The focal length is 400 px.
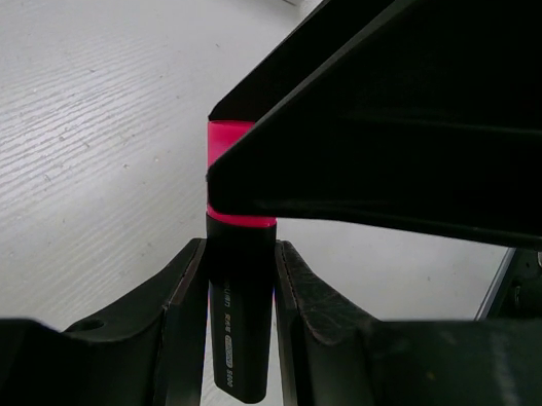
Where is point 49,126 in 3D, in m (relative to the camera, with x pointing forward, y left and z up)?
(0.225, 0.127, 0.044)

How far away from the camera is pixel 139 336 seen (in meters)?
0.061

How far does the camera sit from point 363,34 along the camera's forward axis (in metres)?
0.083

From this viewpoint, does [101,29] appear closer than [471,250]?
Yes

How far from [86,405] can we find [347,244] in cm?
30.0

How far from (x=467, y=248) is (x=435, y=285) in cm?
7.6

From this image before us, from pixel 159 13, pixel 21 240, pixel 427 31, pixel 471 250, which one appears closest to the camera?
pixel 427 31

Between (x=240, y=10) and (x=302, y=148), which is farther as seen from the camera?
(x=240, y=10)

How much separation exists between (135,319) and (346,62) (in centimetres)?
6.7

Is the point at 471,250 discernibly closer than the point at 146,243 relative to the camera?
No

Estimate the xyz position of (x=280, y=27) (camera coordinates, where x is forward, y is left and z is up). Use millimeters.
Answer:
(351, -8, 153)

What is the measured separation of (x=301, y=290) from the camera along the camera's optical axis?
95mm

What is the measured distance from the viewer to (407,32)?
8.0cm

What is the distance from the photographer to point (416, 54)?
81mm

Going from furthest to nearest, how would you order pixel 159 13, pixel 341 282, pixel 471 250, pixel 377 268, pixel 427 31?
1. pixel 471 250
2. pixel 377 268
3. pixel 341 282
4. pixel 159 13
5. pixel 427 31

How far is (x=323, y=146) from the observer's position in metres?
0.090

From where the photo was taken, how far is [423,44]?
8.0cm

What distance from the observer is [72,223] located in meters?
0.221

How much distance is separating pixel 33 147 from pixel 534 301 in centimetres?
47.4

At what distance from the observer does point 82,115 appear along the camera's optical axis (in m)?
0.237

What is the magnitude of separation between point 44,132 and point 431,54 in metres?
0.215

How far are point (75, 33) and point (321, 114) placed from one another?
0.224 metres

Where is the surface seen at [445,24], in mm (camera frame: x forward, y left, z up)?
(78, -34, 34)
